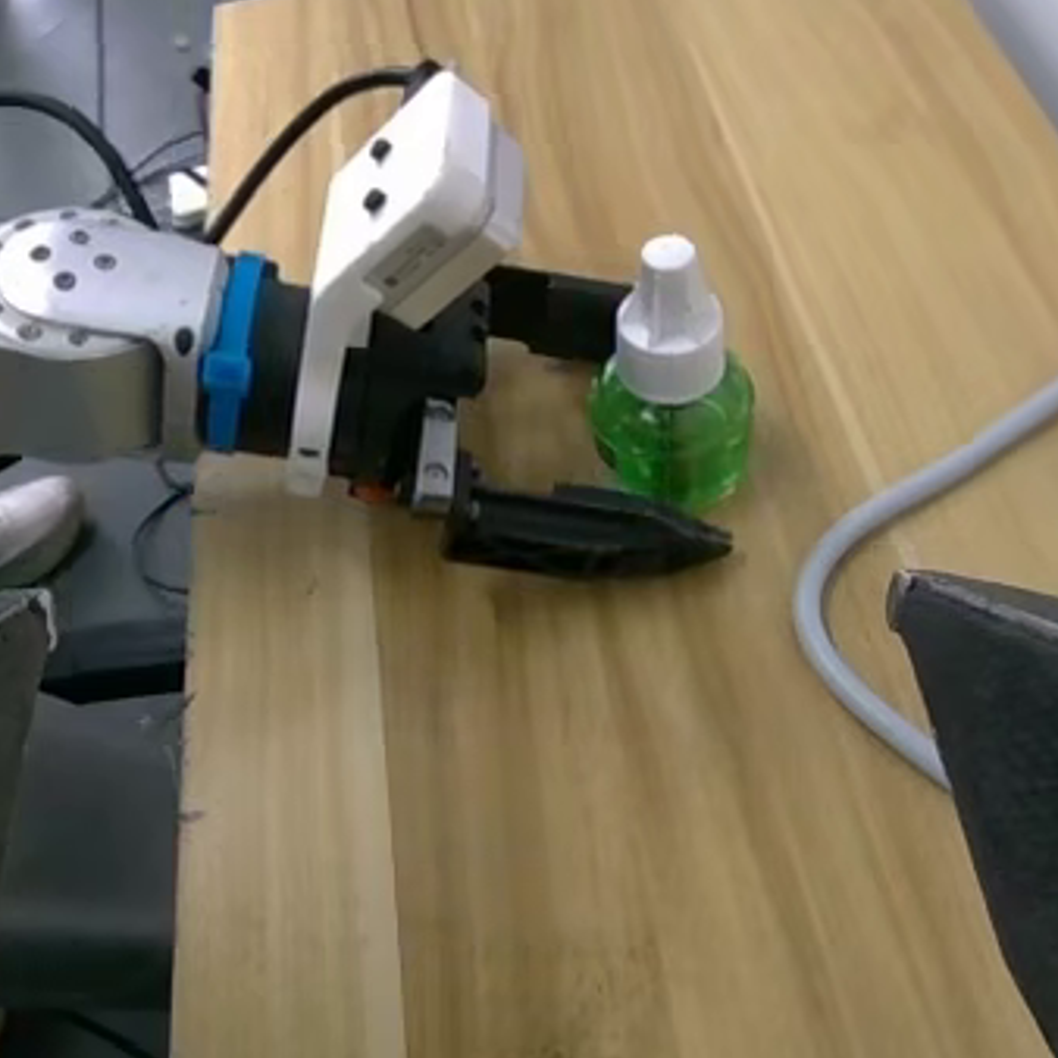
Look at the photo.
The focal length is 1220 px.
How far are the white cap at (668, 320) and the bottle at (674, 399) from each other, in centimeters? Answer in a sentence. Measured point to point, the white cap at (668, 320) and the bottle at (674, 399) are 2.5 cm apart.
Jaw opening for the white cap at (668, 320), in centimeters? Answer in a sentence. A gripper closing on the white cap at (668, 320) needs an opening of about 3.0 cm.
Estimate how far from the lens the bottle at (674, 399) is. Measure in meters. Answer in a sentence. The camera sees the bottle at (674, 399) at a depth of 0.356 m.
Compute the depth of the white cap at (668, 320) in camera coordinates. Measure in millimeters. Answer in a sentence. Seen from the camera, the white cap at (668, 320) lies at a depth of 345 mm.
